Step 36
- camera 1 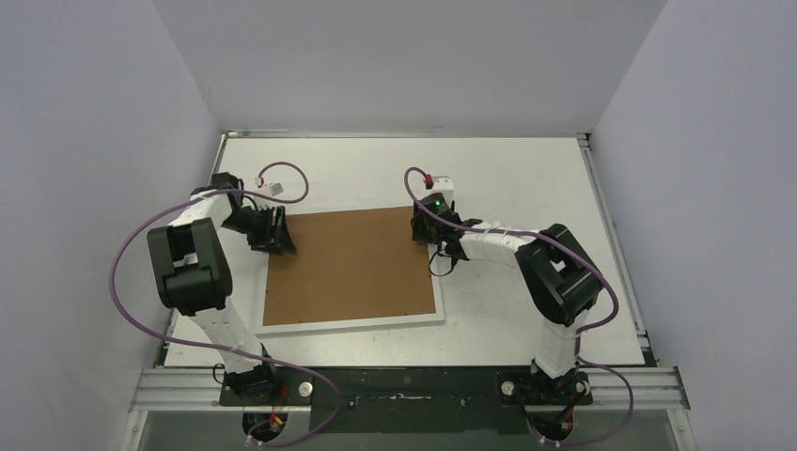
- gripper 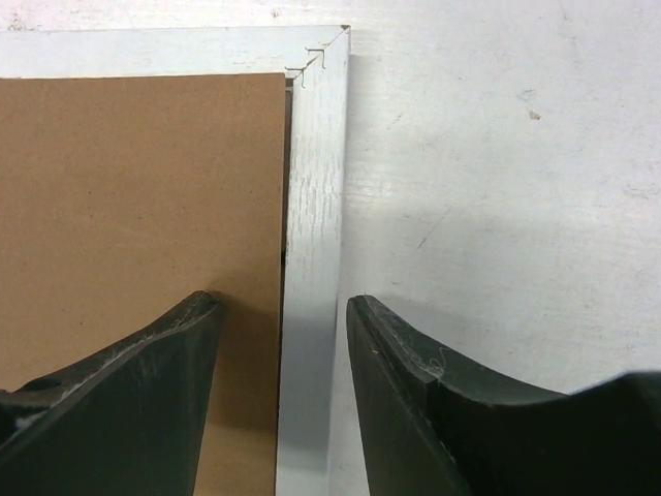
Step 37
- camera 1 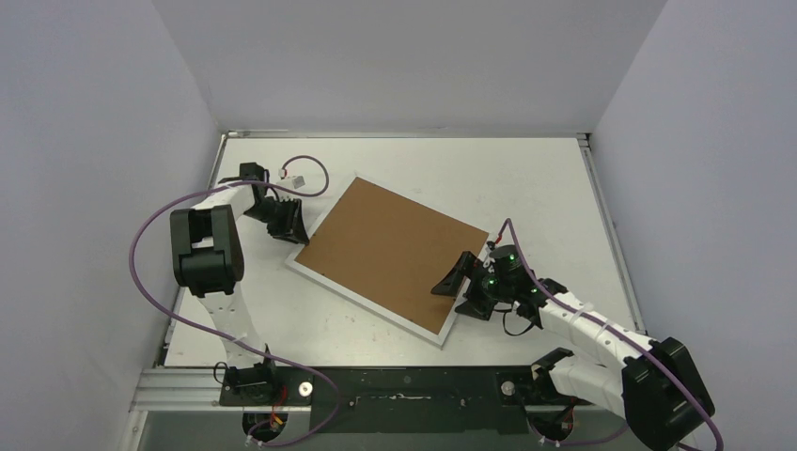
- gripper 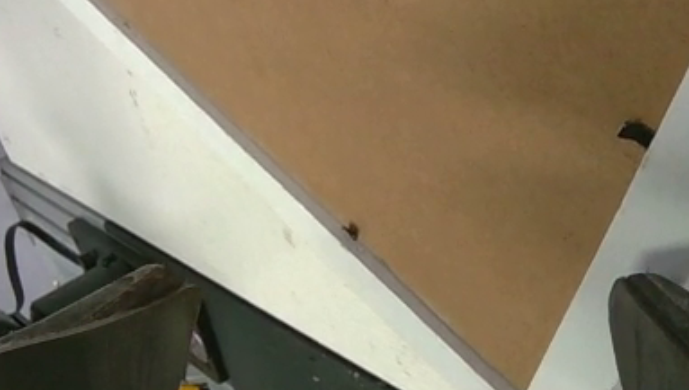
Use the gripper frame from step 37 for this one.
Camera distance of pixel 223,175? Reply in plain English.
That's 357 mm.

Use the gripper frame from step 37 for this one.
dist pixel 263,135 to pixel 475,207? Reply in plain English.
Around 94 mm, point to point.

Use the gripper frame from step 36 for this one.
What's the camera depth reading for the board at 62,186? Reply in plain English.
154 mm, roughly.

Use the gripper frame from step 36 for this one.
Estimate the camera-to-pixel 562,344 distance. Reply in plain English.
Roughly 163 mm.

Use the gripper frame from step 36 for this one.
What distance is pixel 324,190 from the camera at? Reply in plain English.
Estimated at 150 mm.

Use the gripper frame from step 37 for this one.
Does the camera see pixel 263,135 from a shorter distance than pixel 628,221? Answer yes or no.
no

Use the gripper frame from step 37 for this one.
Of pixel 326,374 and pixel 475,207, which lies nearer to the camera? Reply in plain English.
Going with pixel 475,207.

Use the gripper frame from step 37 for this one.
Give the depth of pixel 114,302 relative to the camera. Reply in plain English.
121 mm or so.

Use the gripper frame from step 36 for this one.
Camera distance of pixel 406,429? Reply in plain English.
Somewhere near 80 mm.

